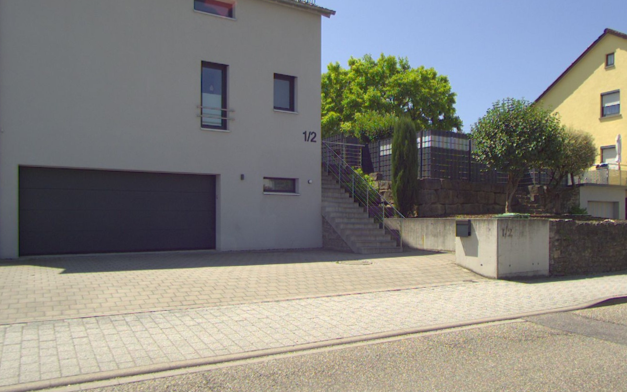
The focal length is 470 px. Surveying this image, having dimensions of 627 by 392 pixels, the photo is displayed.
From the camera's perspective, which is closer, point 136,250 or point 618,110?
point 136,250

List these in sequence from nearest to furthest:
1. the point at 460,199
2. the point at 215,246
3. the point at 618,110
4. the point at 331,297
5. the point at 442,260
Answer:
the point at 331,297
the point at 442,260
the point at 215,246
the point at 460,199
the point at 618,110

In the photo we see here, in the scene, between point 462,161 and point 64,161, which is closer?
point 64,161

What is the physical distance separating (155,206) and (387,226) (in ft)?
24.9

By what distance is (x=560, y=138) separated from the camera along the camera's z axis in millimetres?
14825

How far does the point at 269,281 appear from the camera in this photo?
840 centimetres

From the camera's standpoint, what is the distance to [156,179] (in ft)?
43.5

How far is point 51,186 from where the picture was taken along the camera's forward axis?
12.0m

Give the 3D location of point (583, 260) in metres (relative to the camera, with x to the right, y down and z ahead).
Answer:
(6.96, 1.60, 12.16)

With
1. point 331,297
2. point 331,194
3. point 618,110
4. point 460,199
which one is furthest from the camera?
point 618,110

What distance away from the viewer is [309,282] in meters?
8.59

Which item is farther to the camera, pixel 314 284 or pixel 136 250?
pixel 136 250

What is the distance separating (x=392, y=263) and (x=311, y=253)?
8.46ft

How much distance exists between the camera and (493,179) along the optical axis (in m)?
19.9

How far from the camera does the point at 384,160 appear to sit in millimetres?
19447

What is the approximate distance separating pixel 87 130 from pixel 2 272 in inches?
194

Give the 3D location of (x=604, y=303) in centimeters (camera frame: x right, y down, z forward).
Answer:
(511, 181, 827)

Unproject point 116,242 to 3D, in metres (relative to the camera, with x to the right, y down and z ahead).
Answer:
(-5.29, 1.22, 12.68)

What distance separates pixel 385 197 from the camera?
18198 millimetres

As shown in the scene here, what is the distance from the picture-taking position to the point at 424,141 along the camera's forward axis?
17303 millimetres

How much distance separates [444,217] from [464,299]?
6261mm

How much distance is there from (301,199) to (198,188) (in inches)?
128

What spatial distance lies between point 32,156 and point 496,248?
10981 millimetres
